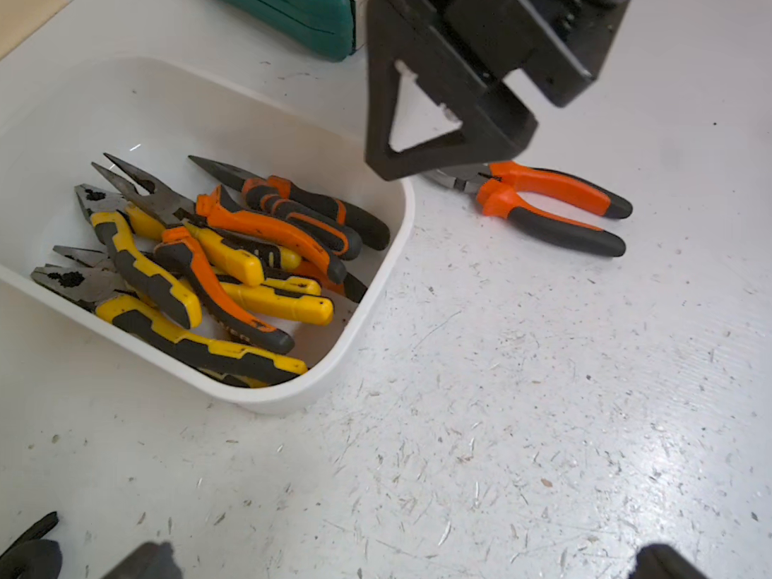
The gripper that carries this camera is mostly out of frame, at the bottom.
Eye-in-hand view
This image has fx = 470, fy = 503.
Question: In the approach direction, what's the distance between the fingertips and the dark tool handle @ (500, 200)? Report lengths in centimetres.
Answer: 26.4 cm

Question: Horizontal alignment with the dark tool handle @ (500, 200) requires moving which way, left or right?
Answer: Right

